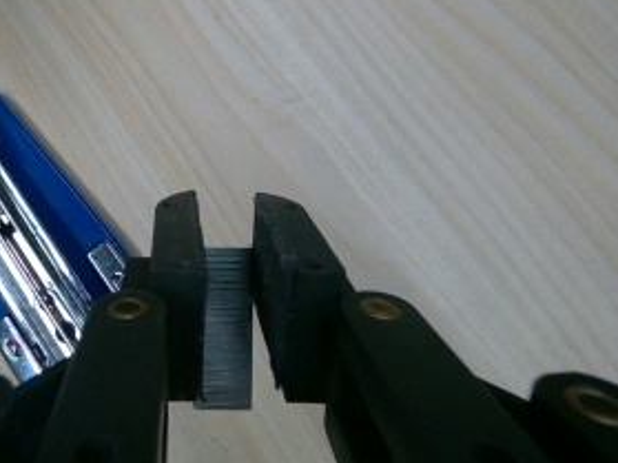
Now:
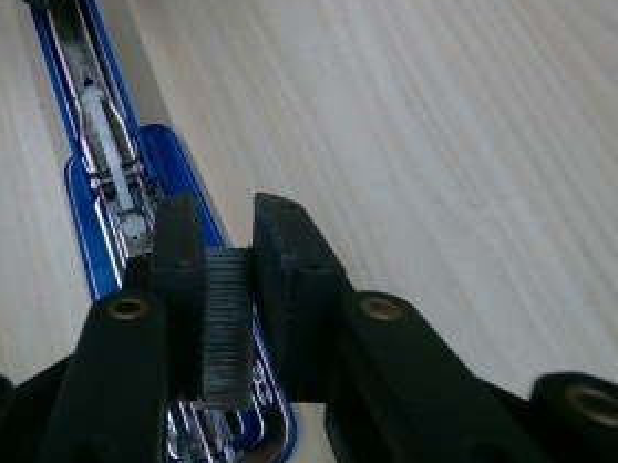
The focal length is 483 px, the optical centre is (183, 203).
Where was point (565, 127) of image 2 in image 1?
[359, 11]
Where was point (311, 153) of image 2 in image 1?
[134, 85]
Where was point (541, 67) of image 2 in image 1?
out of view
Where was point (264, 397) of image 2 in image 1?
hidden
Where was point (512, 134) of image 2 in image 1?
[314, 27]
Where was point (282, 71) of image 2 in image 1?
[95, 13]
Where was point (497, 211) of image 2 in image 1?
[310, 101]
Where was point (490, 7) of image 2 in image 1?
out of view
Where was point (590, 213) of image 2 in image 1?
[390, 85]
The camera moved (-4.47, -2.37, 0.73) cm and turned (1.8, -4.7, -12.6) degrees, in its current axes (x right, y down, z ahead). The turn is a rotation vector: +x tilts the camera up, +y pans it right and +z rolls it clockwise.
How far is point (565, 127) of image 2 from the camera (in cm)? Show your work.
Match in image 1: (359, 11)
Lens distortion: small
Without the rotation = (359, 11) rotated by (-1.8, 4.7, 12.6) degrees = (441, 70)
Disparity in x = 441 − 565 = -124 px
Pixels from centre = 441 − 183 = 258 px
Depth = (focal length × move right − pixels from centre × move ahead) ÷ disparity = (483 × (-4.47) − 258 × 0.73) ÷ (-124) = (-2159.01 − 188.34) ÷ (-124) = -2347.35 ÷ (-124) = 18.9 cm
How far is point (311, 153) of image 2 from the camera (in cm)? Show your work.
Match in image 1: (134, 85)
Lens distortion: small
Without the rotation = (134, 85) rotated by (-1.8, 4.7, 12.6) degrees = (199, 98)
Disparity in x = 199 − 311 = -112 px
Pixels from centre = 199 − 183 = 16 px
Depth = (focal length × move right − pixels from centre × move ahead) ÷ disparity = (483 × (-4.47) − 16 × 0.73) ÷ (-112) = (-2159.01 − 11.68) ÷ (-112) = -2170.69 ÷ (-112) = 19.4 cm
